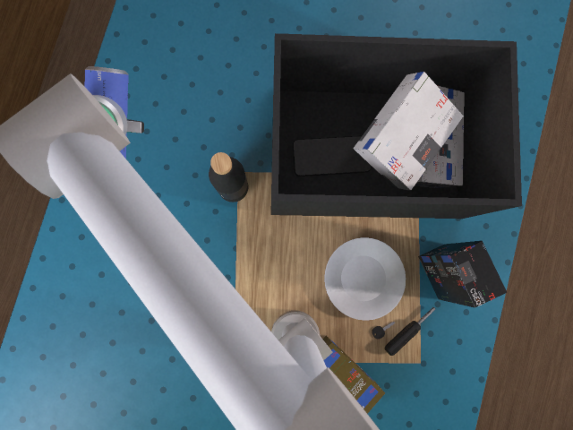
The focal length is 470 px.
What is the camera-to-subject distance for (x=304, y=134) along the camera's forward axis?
3.041 feet

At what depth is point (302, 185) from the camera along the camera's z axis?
3.008 ft

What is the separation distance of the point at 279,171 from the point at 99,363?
1.632 ft

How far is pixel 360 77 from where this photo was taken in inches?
33.82

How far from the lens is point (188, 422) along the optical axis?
34.22 inches

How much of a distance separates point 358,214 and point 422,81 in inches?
10.51

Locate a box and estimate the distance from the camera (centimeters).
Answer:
[463,273], 75.0 centimeters

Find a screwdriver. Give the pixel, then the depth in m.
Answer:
(406, 335), 0.877 m

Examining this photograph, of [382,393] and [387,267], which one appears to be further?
[387,267]

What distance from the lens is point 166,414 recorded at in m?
0.869

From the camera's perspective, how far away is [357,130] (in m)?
0.932

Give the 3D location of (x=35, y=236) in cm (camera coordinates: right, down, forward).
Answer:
(-96.9, 8.1, 179.7)

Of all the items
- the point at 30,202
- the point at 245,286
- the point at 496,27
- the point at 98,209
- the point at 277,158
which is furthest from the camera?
the point at 30,202

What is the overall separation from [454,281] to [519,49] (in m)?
0.529

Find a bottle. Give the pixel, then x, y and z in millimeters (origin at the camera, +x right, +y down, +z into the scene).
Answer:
(228,177), at (-91, -58, 733)

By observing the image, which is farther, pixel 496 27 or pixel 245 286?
pixel 496 27

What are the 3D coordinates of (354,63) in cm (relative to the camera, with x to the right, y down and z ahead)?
(11.6, -26.0, 79.8)

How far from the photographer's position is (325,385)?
0.859ft

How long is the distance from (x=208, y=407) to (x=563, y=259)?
5.281 ft

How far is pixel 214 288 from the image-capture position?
29.6cm
